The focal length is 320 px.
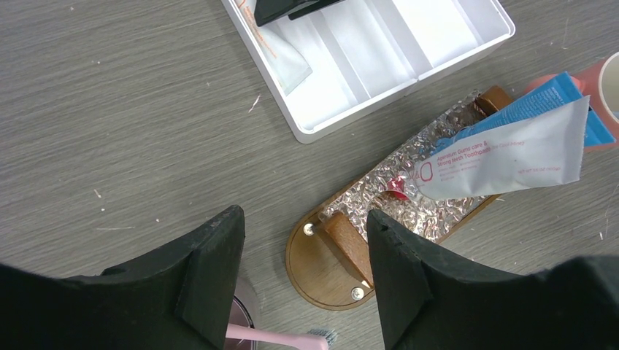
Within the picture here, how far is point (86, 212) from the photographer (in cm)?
31.5

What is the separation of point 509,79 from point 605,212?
0.19m

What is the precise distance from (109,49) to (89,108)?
70 mm

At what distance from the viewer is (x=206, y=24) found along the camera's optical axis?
360mm

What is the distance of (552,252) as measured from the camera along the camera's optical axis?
0.35 metres

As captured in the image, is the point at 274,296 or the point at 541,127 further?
the point at 274,296

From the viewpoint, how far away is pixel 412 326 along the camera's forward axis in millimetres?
81

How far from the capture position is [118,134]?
331mm

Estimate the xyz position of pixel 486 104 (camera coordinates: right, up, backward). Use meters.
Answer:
(0.148, 0.061, -0.261)

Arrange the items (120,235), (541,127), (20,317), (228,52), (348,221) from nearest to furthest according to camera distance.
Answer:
1. (20,317)
2. (541,127)
3. (348,221)
4. (120,235)
5. (228,52)

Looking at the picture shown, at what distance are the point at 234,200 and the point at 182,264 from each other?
254 mm

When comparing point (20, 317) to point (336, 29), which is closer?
point (20, 317)

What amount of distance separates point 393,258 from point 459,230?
0.28m

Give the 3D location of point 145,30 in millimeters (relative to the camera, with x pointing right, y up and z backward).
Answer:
(-185, 165, -352)

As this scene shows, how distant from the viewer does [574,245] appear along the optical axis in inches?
13.90

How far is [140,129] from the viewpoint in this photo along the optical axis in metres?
0.33

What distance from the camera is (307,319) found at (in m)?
0.32

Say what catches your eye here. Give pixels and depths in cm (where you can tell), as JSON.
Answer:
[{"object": "blue tube", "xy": [552, 98], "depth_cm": 17.8}, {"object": "white-grey toothpaste tube", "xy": [510, 157], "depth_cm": 17.6}, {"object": "brown oval tray", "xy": [328, 271], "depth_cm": 30.2}, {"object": "crinkled clear holder", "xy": [431, 145]}, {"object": "pink toothbrush", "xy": [280, 337], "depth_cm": 20.3}]
